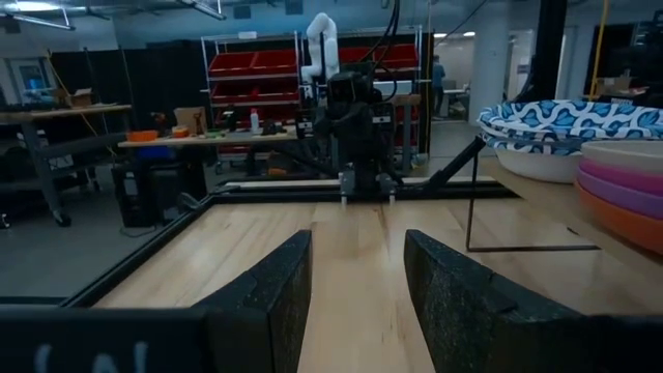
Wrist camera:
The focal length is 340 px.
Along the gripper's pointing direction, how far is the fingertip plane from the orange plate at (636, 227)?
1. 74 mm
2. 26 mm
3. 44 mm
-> 1. 74 mm
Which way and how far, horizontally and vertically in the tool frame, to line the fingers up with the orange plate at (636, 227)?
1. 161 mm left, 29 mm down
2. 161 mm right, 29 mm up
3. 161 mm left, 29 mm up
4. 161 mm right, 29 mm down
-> 4. 161 mm right, 29 mm down
